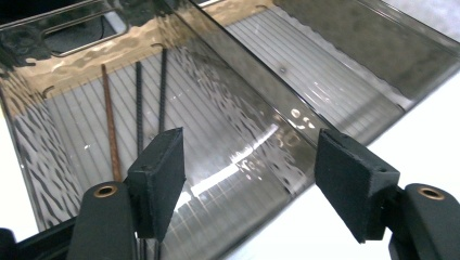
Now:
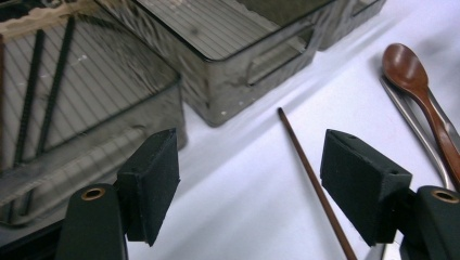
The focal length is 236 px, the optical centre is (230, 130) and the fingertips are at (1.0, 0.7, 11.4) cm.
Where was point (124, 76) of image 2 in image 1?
[221, 117]
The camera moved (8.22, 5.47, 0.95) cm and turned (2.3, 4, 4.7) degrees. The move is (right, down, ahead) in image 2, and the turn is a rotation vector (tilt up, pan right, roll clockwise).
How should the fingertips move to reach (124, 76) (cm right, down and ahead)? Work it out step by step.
In image 1: (221, 117)
Lens distortion: small
With the camera's turn undone = (221, 117) rotated by (-2.3, -4, -4.7) degrees = (204, 128)
Shift in x = 204 − 124 = 80 px
Pixels from centre = 204 − 230 = -26 px
Depth = (focal length × move right − pixels from centre × move ahead) / shift = (236 × 8.22 − (-26) × 0.95) / 80 = (1939.92 − (-24.7)) / 80 = 1964.62 / 80 = 24.6 cm
Right of the camera = (x − centre x) × depth / focal length = (124 − 230) × 24.6 / 236 = -11.0 cm
Down from the camera = (y − centre y) × depth / focal length = (76 − 130) × 24.6 / 236 = -5.6 cm
Offset = (right, down, depth) − fingertips = (-11.0, -5.6, 24.6) − (1.0, 0.7, 11.4) = (-12.0, -6.3, 13.2) cm
Between the fingers? no
